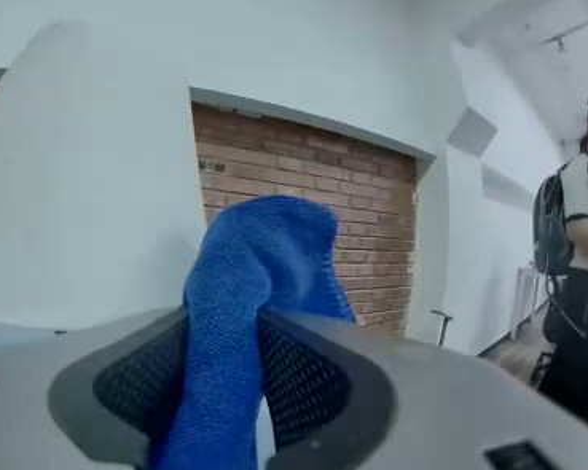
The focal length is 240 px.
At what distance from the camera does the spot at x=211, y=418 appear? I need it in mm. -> 96 mm
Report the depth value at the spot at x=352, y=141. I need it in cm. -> 110.7 cm
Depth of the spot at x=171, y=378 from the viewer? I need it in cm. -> 9.0 cm
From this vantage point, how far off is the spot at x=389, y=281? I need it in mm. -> 1263 mm
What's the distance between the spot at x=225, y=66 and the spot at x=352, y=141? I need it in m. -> 0.675 m
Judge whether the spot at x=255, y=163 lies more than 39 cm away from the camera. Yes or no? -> yes
